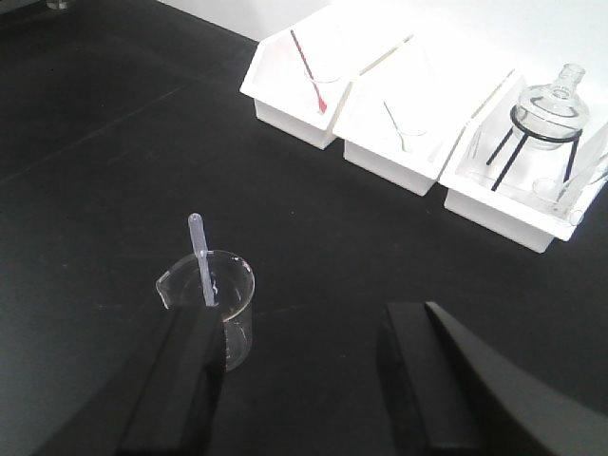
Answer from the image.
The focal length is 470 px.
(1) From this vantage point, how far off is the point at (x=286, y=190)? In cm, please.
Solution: 62.9 cm
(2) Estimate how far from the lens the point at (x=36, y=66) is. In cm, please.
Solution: 81.8 cm
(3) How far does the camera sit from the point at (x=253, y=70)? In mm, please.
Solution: 684 mm
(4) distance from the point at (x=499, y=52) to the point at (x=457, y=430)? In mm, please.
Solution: 704 mm
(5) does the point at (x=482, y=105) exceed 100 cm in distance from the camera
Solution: no
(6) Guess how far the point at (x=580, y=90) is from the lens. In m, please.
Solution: 0.641 m
